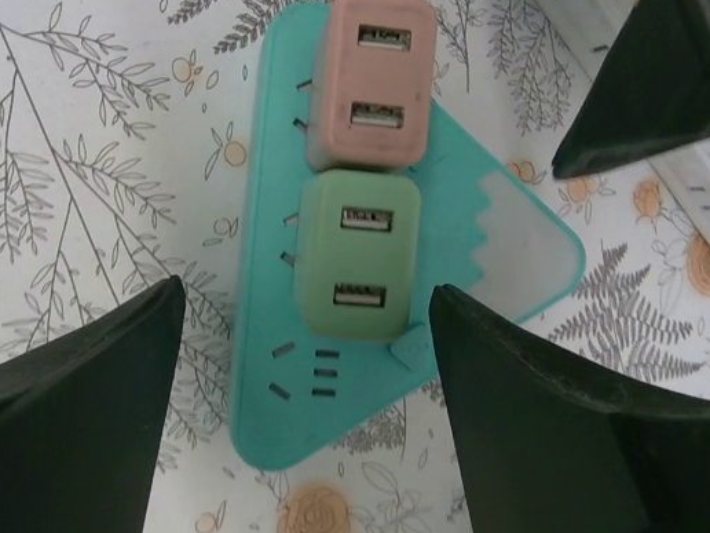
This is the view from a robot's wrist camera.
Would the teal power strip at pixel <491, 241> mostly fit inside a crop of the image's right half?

Yes

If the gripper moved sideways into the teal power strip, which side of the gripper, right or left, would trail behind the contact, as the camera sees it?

Left

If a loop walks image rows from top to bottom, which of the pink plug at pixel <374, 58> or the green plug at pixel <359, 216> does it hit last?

The green plug

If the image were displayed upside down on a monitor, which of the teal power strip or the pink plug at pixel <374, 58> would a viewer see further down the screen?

The pink plug

